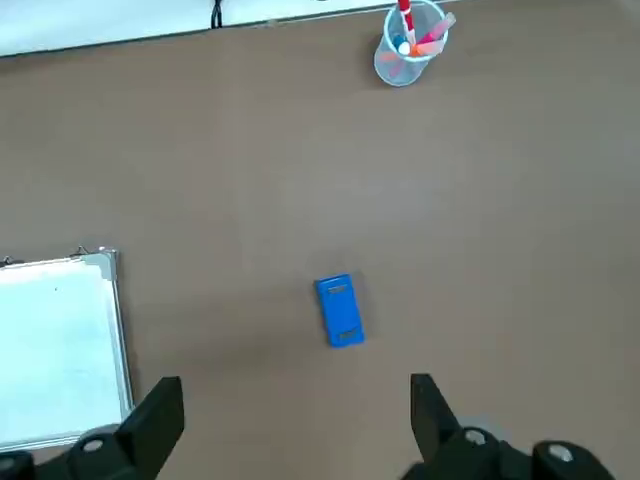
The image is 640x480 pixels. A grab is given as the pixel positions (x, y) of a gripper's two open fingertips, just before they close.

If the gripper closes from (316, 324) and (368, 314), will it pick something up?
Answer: Yes

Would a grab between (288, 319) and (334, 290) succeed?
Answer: No

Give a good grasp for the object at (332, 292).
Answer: [[318, 314], [362, 303]]

